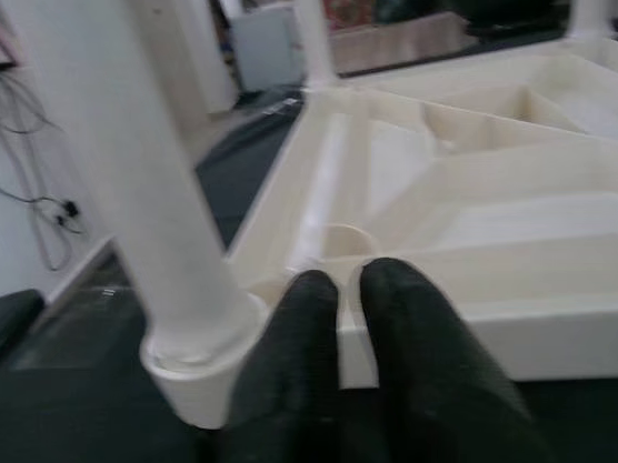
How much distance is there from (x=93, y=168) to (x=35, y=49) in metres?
0.041

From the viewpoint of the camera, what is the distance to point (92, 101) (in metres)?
0.149

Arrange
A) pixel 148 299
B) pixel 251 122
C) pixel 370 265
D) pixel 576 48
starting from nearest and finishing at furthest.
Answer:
pixel 370 265, pixel 148 299, pixel 576 48, pixel 251 122

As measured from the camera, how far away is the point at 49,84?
5.87 inches

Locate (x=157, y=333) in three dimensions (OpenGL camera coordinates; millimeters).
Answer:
(-69, -46, -205)

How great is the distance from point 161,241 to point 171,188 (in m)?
0.024

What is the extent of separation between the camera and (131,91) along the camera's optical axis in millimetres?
146

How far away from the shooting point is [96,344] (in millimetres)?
292

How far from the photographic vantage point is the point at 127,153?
0.157m

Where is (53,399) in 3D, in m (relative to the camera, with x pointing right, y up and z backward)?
(-0.142, -0.094, -0.253)

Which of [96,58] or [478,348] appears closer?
[478,348]

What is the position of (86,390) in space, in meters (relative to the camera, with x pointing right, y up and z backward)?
(-0.125, -0.089, -0.255)

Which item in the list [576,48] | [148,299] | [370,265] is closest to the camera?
[370,265]

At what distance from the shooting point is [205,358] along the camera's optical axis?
198 mm

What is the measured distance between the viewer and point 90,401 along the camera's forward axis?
245mm

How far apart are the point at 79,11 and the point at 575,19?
50.7 centimetres

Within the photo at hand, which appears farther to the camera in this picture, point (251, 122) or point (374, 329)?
point (251, 122)

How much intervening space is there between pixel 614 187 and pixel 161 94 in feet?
0.838

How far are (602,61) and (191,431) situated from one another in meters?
0.493

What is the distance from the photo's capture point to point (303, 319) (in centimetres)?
7.8

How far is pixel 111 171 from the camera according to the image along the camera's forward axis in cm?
16.2

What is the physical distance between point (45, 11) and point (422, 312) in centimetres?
14.0

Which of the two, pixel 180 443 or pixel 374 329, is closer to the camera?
pixel 374 329
